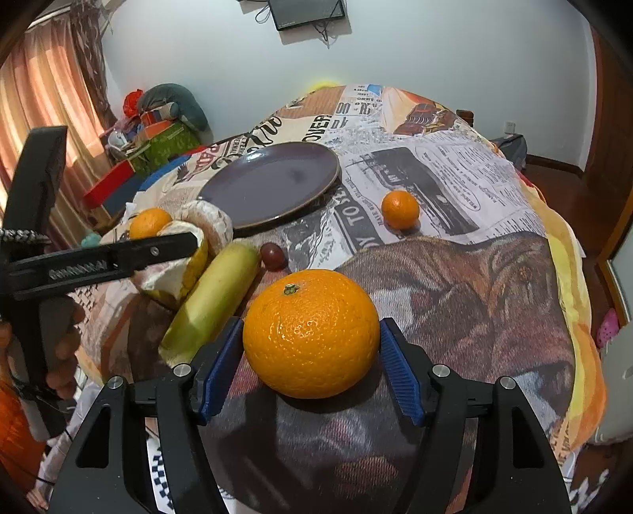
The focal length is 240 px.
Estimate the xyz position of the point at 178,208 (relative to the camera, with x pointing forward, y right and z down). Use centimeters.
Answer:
(33.4, -20.3, -8.3)

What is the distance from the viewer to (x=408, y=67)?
3.283 feet

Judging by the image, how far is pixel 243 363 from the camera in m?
0.142

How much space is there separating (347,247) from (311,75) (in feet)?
4.852

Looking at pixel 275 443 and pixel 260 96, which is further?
pixel 260 96

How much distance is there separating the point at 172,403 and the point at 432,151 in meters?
0.369

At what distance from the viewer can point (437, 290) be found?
156mm

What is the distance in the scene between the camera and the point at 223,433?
114mm

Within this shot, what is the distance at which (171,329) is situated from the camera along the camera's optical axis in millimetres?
139

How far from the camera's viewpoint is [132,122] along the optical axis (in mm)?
1261

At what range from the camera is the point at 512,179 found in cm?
23.7

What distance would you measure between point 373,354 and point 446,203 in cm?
19.6

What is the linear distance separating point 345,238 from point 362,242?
1.5cm

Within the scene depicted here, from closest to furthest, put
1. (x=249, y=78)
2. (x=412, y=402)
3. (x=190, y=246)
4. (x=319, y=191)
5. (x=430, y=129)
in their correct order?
(x=412, y=402) < (x=190, y=246) < (x=319, y=191) < (x=430, y=129) < (x=249, y=78)

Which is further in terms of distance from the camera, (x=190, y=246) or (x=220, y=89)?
(x=220, y=89)

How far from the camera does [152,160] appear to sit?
128.9 centimetres

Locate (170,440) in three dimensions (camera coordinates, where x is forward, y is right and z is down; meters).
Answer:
(0.043, -0.036, 0.046)
